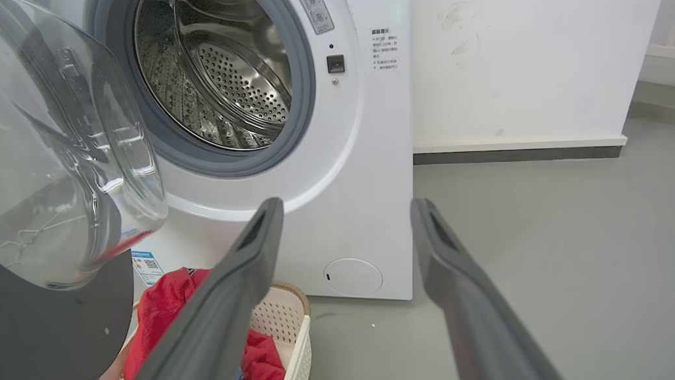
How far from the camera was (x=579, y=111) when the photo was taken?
0.936 metres

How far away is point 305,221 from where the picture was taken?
1.820 ft

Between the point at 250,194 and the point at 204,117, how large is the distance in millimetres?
369

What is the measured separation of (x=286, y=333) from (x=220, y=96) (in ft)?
2.045

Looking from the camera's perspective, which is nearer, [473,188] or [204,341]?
[204,341]

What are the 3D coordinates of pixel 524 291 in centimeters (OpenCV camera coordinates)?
(37.9, 20.7, 65.0)

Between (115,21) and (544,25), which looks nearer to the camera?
(115,21)

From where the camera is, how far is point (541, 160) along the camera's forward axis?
1.039 metres

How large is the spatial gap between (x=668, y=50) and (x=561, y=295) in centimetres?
121.8

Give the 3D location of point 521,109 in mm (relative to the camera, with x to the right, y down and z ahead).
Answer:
(553, -242, 964)

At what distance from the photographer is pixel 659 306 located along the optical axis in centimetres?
57.4

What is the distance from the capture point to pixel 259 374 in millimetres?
523

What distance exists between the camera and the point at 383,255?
57.4 cm

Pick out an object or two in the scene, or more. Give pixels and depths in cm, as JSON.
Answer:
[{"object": "steel drum", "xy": [220, 69], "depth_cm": 83.3}, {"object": "white wall", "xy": [532, 42], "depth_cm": 86.2}]

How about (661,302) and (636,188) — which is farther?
(636,188)

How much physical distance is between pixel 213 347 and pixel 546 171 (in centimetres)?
114.3

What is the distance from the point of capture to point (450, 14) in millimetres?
866

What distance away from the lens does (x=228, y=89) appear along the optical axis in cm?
85.8
